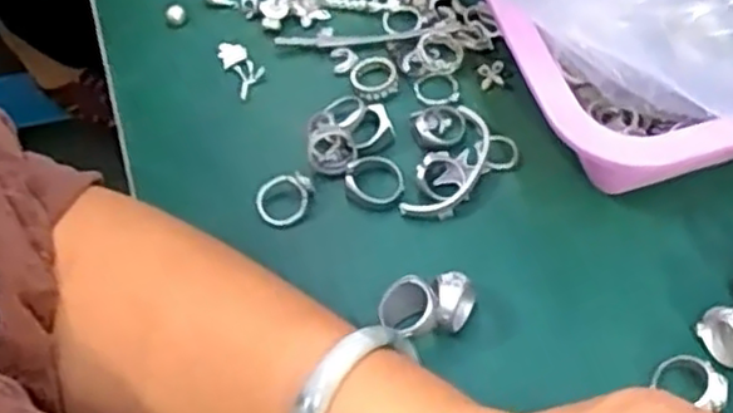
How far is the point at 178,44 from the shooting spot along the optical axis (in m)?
0.44

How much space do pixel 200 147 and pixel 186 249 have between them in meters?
0.11

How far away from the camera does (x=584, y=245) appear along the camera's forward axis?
362 mm

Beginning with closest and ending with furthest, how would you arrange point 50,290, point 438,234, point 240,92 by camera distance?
point 50,290 < point 438,234 < point 240,92

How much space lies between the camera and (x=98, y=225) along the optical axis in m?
0.31

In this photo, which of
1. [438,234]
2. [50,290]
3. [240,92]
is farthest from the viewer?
[240,92]

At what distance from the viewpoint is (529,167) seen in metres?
0.38

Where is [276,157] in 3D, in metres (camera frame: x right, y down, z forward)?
(-0.039, -0.023, 0.386)

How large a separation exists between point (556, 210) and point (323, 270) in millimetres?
111

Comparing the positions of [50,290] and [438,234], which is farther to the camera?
[438,234]

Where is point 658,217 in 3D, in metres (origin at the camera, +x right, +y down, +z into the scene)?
(0.136, 0.005, 0.363)

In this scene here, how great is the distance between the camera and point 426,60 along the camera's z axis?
415 mm

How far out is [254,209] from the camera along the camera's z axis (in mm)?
383

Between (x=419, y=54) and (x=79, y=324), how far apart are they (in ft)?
0.70

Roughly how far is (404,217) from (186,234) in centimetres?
10.3

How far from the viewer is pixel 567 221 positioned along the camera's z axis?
0.37m

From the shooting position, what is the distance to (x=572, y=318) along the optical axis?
0.35 m

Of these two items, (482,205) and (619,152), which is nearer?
(619,152)

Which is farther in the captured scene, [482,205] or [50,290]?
[482,205]

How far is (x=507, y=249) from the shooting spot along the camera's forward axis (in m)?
0.37

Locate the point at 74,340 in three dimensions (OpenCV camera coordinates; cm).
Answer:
(-9.2, 4.3, 28.0)

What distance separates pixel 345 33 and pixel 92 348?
220 millimetres

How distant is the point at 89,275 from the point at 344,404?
100 mm
